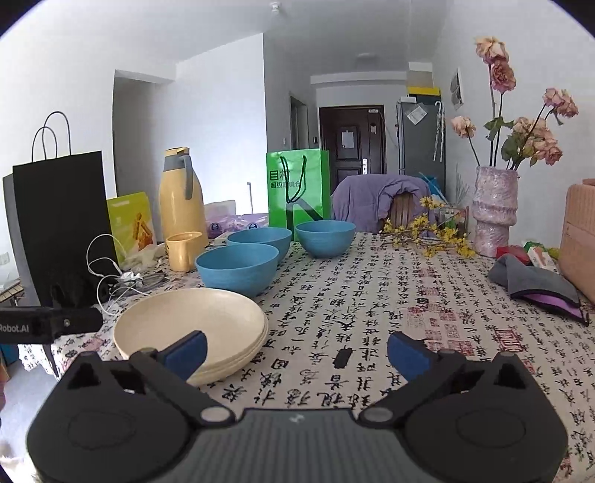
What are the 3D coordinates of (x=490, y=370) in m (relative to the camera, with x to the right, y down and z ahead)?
(0.059, 0.031, 0.066)

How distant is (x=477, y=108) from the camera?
142.5cm

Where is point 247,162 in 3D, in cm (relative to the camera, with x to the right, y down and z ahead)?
(-58.9, -123.3, 302.5)

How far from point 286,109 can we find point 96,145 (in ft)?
8.071

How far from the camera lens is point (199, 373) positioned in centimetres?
24.7

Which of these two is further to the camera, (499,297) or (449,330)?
(499,297)

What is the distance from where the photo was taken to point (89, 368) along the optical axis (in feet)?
0.213

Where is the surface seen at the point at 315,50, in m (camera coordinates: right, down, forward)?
(0.243, -3.031, 2.964)

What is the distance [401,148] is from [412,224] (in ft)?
8.891

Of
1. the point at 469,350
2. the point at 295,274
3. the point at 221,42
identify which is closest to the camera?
the point at 469,350

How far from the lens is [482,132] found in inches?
56.18

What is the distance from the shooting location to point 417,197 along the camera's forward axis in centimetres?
123.8

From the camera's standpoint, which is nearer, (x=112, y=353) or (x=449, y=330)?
(x=112, y=353)

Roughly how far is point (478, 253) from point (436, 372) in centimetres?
74.5

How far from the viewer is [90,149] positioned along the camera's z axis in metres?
2.057

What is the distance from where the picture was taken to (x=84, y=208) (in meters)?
0.491

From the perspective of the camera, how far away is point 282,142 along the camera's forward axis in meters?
3.321

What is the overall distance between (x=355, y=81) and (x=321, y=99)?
0.749 meters

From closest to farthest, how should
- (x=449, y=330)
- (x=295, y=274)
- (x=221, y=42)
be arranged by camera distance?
(x=449, y=330), (x=295, y=274), (x=221, y=42)

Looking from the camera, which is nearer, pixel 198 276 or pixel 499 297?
pixel 499 297

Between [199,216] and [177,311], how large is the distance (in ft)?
1.514

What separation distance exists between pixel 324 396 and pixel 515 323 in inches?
12.93

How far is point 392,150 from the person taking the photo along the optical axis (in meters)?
4.415
